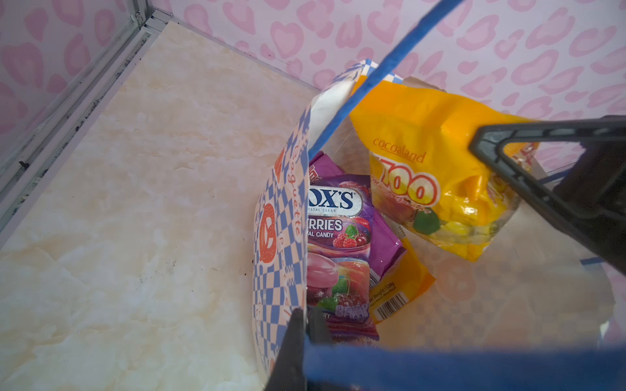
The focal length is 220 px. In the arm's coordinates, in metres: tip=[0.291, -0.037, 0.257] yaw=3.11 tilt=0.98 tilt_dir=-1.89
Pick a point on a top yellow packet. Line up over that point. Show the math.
Top yellow packet: at (440, 193)
Where the gripper would land: (269, 318)
Offset right in the image ≈ 0.103 m
Offset up in the image ≈ 0.073 m
Image right, in the arm's axes = (cos(yaw), sin(yaw)) = (cos(3.11), sin(3.11)) = (-1.000, 0.032)
Image up, in the arm's axes = (-sin(yaw), cos(yaw)) = (-0.032, -1.000)
Move = offset right * image right + offset up * image up = 0.103 * (-1.000, 0.032) + 0.073 * (-0.032, -1.000) = (-0.105, -0.070) m
Goal = tip + move = (0.291, -0.037) + (-0.105, -0.070) = (0.186, -0.107) m
Distance to move = sqrt((-0.105)^2 + (-0.070)^2) = 0.126 m
Lined up already (within 0.02 m)? 0.126 >= 0.02, so no
